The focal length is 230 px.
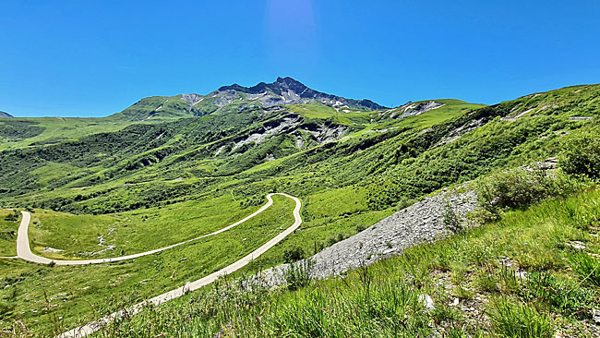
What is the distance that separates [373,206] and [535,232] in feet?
157

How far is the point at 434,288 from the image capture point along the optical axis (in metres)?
4.10

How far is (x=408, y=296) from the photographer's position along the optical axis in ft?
11.6

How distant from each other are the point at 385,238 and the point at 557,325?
20039mm

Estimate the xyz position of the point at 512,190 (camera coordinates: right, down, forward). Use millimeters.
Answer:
(10074, 1027, 10828)

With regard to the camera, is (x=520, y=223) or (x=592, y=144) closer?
(x=520, y=223)

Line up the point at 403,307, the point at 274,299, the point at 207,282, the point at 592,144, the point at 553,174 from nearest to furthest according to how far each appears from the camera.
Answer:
the point at 403,307
the point at 274,299
the point at 592,144
the point at 553,174
the point at 207,282

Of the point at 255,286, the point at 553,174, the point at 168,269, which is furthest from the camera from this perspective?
the point at 168,269

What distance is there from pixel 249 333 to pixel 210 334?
795mm

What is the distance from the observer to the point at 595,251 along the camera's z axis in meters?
3.98

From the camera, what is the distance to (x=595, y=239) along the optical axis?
4.47 metres

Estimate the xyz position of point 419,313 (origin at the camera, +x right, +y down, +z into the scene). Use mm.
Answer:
(1666, 2013, 3188)

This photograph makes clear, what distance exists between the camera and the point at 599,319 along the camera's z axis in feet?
8.86

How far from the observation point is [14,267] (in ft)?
195

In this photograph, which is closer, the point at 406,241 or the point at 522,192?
the point at 522,192

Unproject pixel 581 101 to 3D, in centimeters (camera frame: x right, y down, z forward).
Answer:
(5442, -1314, 4428)

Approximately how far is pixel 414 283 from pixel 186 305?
6.34 meters

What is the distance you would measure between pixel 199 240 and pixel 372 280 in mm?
73576

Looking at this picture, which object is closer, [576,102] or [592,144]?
[592,144]

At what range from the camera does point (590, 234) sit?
4.73m

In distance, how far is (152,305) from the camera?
5.26 metres

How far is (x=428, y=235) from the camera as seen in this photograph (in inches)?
683

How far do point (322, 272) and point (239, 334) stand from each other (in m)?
19.2
